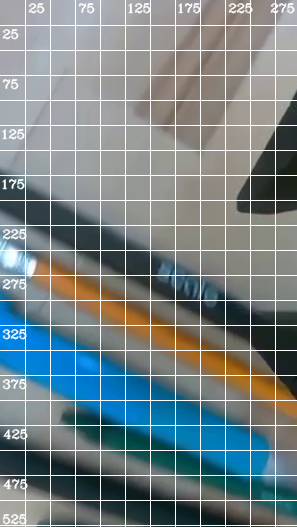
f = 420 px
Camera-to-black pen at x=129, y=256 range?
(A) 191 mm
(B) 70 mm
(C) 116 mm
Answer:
C
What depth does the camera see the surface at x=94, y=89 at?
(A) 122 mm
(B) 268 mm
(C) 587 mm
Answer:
A
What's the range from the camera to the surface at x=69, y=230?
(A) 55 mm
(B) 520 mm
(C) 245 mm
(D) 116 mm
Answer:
D
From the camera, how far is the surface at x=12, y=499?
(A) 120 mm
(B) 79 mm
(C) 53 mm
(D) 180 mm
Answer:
A
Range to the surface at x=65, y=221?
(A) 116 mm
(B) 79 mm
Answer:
A
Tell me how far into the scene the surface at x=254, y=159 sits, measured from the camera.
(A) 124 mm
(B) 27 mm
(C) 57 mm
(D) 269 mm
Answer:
A
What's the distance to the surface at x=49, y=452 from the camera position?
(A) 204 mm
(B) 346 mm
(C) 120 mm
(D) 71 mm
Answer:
C
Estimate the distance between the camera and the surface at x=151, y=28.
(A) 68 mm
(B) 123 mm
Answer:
B
